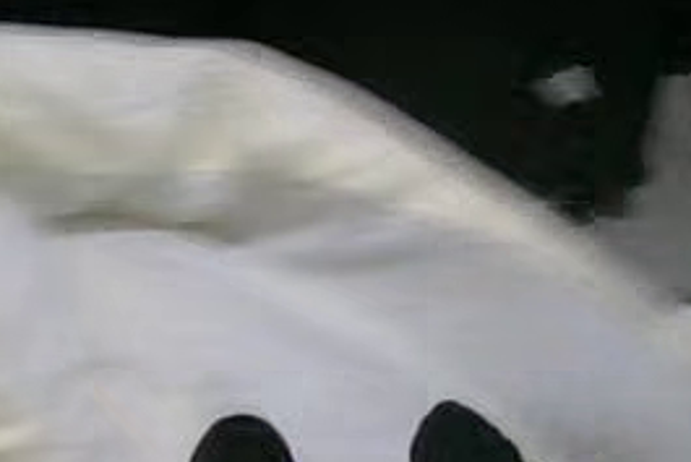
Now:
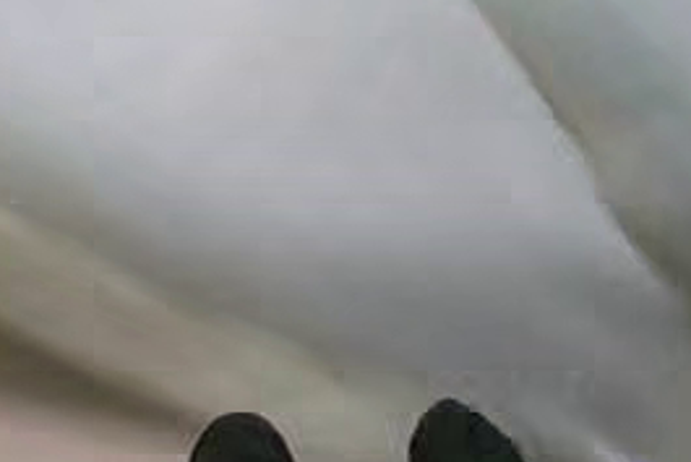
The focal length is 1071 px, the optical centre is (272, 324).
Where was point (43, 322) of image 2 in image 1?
out of view
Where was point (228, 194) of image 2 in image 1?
out of view
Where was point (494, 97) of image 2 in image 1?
out of view
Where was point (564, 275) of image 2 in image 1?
out of view
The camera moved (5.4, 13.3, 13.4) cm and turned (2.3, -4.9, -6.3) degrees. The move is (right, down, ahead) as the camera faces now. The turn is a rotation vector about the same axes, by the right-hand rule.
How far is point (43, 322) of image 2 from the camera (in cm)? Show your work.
Same point in image 1: out of view, so can't triangulate
Depth by eye ≈ 23.3 cm
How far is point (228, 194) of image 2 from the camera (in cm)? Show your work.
Same point in image 1: out of view, so can't triangulate
Depth by eye ≈ 20.9 cm
